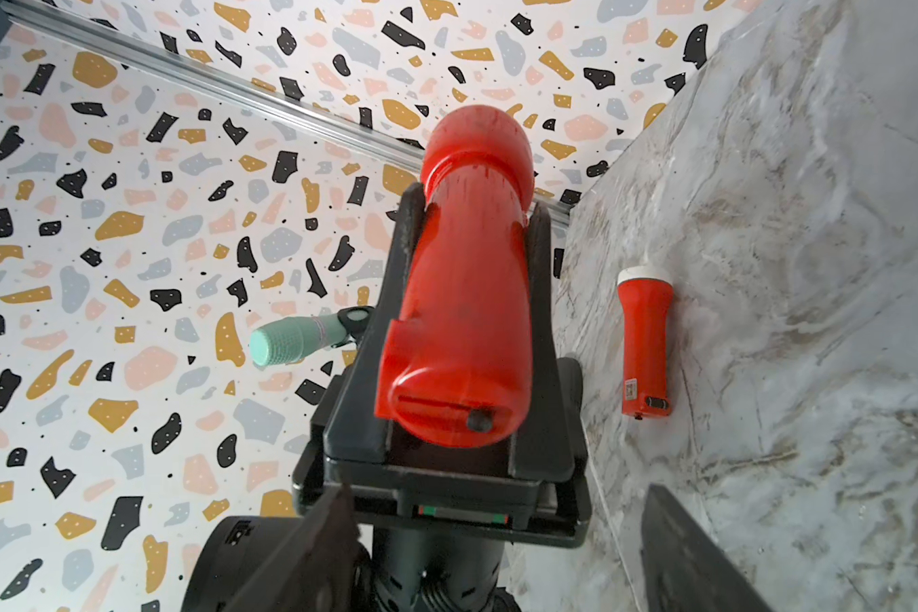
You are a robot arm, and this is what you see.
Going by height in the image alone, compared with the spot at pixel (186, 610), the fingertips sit higher.
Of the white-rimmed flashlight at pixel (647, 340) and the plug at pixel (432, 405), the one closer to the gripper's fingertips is the plug.
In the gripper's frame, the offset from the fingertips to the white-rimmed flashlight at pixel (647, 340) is 125 mm right, 145 mm down and 250 mm forward.
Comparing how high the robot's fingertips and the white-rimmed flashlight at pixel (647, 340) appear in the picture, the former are lower.
